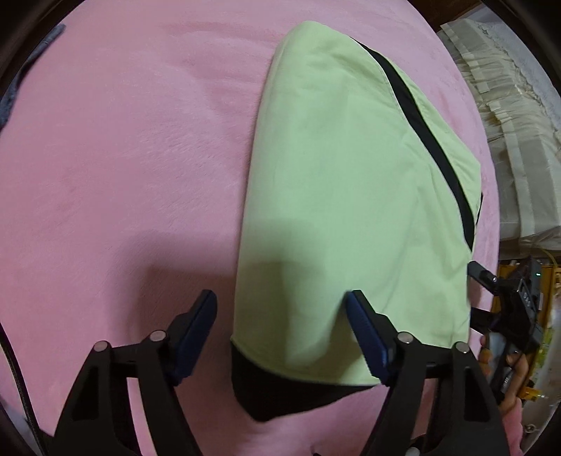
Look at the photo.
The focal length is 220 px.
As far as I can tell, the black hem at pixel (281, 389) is 0.118 m from the camera.
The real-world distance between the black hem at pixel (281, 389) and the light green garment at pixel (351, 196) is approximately 0.138 m.
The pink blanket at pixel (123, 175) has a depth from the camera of 0.118 m.
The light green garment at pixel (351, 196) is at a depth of 0.138 m.
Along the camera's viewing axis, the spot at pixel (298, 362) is 0.115 m out.
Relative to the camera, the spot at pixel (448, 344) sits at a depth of 0.171 m.
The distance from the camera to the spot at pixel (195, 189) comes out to 0.133 m.
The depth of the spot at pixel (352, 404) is 0.162 m.
